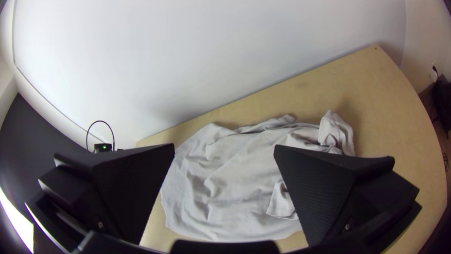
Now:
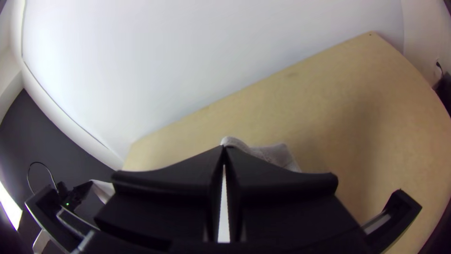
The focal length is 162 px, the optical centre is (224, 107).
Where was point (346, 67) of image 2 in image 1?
[352, 83]
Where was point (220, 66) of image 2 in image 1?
[230, 72]
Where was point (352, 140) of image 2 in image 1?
[353, 153]
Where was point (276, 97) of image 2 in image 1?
[287, 106]
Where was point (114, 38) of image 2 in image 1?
[117, 43]
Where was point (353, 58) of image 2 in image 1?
[359, 73]
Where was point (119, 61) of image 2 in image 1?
[123, 67]
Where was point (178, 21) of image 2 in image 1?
[189, 28]
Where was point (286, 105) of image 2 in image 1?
[297, 116]
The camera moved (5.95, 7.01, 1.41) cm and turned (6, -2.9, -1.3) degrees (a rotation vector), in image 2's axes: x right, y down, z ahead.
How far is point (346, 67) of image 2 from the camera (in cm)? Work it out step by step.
Same point in image 1: (352, 83)
Lens distortion: too large to triangulate
Estimated depth ≈ 29.1 cm
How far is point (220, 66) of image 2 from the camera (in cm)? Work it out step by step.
Same point in image 1: (230, 72)
Lens distortion: small
With the camera's turn undone = (230, 72) rotated by (-6, 2.9, 1.3) degrees = (239, 90)
Disparity in y = 90 - 66 = 24 px
Pixels from centre = 90 - 107 = -17 px
Depth = (focal length · move down - pixels from centre · move ahead) / disparity = (162 · 7.01 - (-17) · 1.41) / 24 = (1135.62 - (-23.97)) / 24 = 1159.59 / 24 = 48.3 cm
